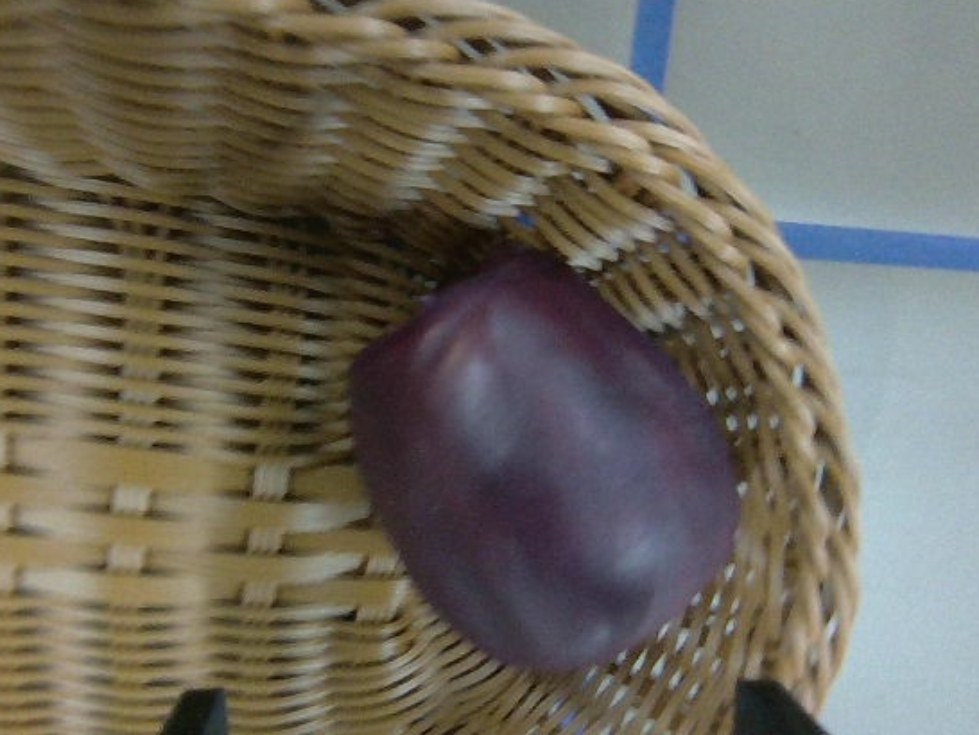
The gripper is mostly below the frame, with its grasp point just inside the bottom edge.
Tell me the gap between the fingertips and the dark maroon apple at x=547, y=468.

0.049m

